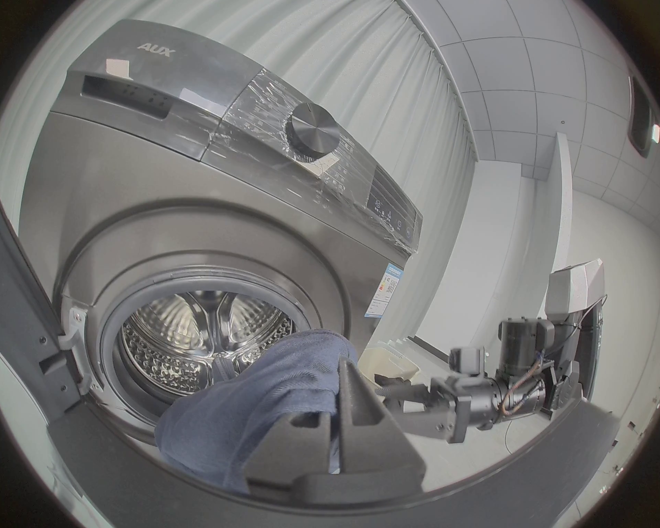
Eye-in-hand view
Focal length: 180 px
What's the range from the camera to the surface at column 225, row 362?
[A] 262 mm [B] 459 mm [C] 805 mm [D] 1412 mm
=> [B]
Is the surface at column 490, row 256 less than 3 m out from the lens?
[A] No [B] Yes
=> [B]
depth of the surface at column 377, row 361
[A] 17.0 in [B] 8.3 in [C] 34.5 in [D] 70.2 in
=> [C]
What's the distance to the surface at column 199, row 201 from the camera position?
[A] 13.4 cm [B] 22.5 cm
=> [A]
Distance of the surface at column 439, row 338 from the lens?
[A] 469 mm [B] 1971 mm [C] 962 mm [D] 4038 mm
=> [B]
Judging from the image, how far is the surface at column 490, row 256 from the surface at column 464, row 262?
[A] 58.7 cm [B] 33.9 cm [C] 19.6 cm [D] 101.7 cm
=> [B]
